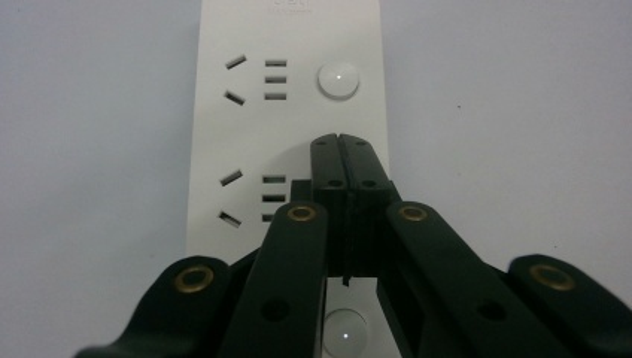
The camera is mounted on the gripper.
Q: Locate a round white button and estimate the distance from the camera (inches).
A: (339,78), 4 inches
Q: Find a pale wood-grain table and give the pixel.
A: This image doesn't seem to have a pale wood-grain table in it.
